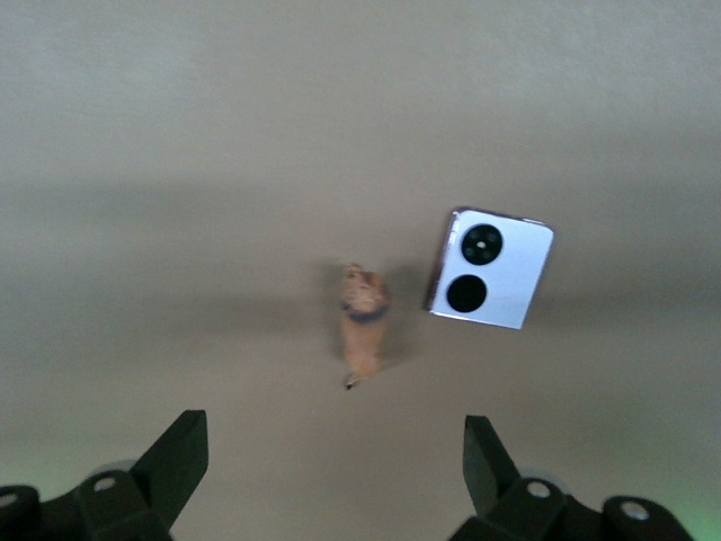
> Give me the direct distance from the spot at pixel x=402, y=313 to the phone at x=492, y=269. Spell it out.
eight centimetres
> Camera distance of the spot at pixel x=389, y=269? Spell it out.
thirty-four centimetres
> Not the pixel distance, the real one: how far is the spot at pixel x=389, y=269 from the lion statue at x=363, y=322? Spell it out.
seven centimetres
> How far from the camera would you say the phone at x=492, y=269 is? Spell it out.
thirty-two centimetres
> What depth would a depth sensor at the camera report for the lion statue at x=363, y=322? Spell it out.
twenty-eight centimetres
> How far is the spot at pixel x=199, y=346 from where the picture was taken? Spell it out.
thirty-six centimetres
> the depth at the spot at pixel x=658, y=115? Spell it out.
thirty centimetres
